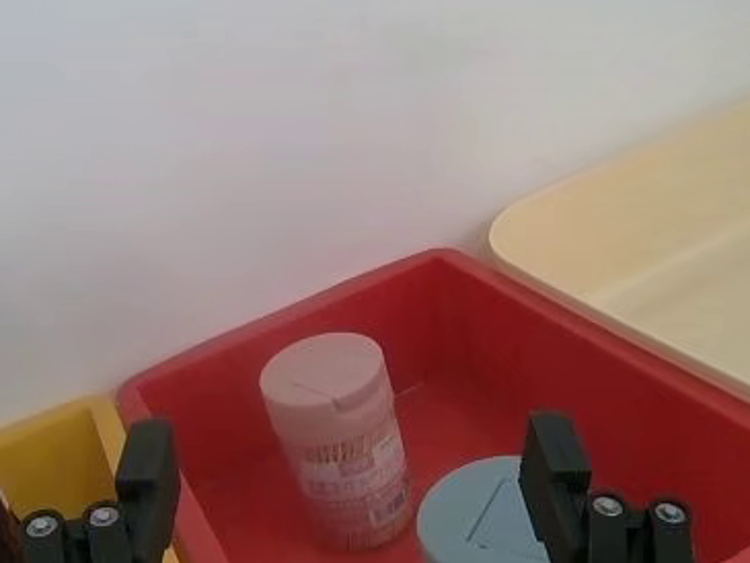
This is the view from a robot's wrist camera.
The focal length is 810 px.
true width of the pink-lidded jar located at <325, 389>: 45 millimeters
